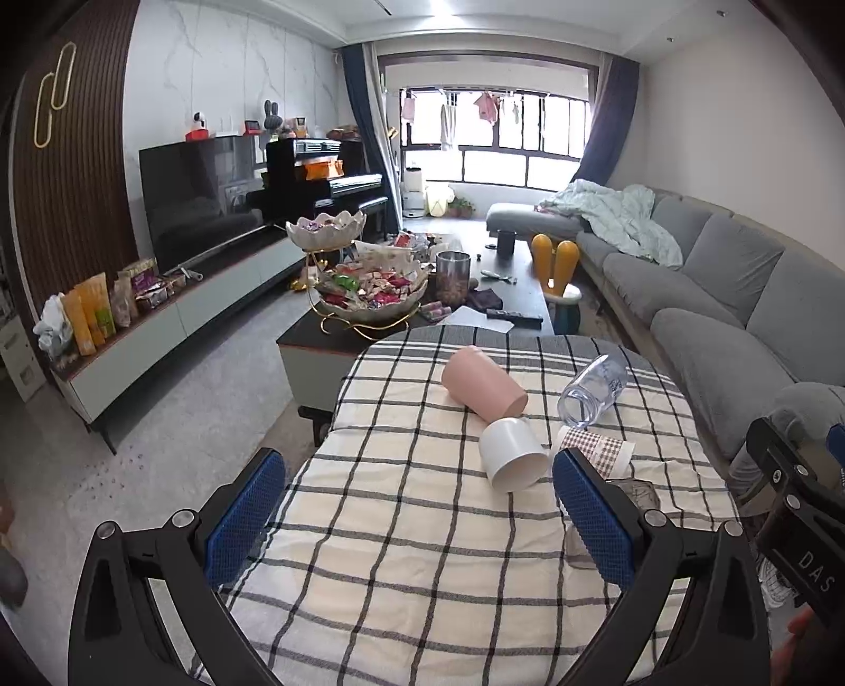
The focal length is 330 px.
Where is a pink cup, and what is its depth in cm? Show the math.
Pixel: (473, 379)
Endpoints: (467, 406), (501, 368)
Apparent span = √((501 - 467)² + (406 - 368)²) = 51 px
Physical span ≈ 6.6 cm
Depth = focal length · physical span / apparent span = 330 · 6.6 / 51 = 42.7 cm
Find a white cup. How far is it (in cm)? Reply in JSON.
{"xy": [515, 458], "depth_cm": 29.7}
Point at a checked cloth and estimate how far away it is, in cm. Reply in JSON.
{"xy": [391, 568], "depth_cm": 26.0}
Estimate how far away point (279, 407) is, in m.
1.155
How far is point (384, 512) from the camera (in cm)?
31.3
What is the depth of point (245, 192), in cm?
179.3
